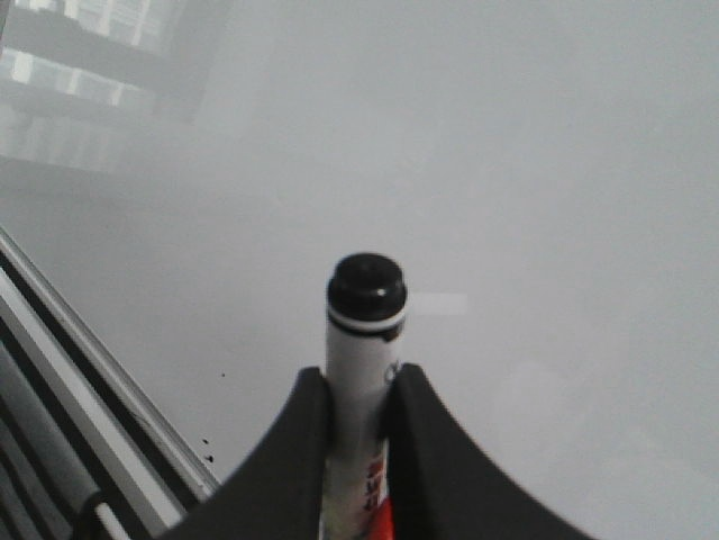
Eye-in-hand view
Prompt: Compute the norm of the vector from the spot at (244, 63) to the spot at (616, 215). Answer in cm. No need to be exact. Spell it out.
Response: twenty-six centimetres

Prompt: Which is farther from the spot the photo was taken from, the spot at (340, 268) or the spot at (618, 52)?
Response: the spot at (618, 52)

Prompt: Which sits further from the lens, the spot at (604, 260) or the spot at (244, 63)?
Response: the spot at (244, 63)

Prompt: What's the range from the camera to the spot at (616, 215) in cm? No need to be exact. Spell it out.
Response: twenty-four centimetres

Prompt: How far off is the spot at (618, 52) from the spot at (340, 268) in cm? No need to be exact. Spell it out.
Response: twenty-one centimetres

